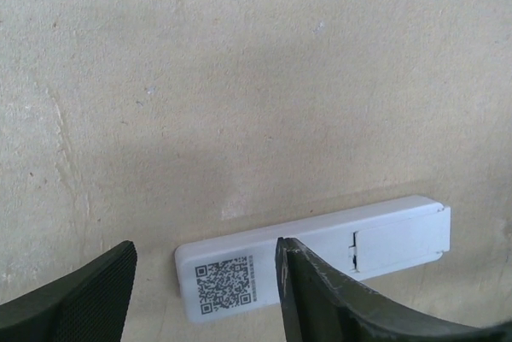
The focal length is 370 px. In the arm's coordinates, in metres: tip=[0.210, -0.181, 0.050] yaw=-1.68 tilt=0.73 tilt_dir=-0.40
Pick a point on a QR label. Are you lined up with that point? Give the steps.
QR label: at (225, 278)
Spot straight below the gripper: (194, 219)
Offset right in the picture ≈ 0.012 m
Offset up in the picture ≈ -0.024 m
Picture right, in the arm's axes = (cos(yaw), sin(yaw)) = (cos(-1.68), sin(-1.68)) = (-0.109, -0.994)
Picture up, in the arm's axes = (-sin(yaw), cos(yaw)) = (0.994, -0.109)
Move = offset right × picture right + offset up × picture up = 0.012 × (-0.109, -0.994) + (-0.024) × (0.994, -0.109) = (-0.025, -0.009) m
Goal = tip + move = (0.210, -0.181) + (-0.025, -0.009) = (0.185, -0.190) m
Length of the move = √((-0.025)² + (-0.009)²) = 0.027 m
Lined up (within 0.02 m)? 0.027 ≥ 0.02, so no
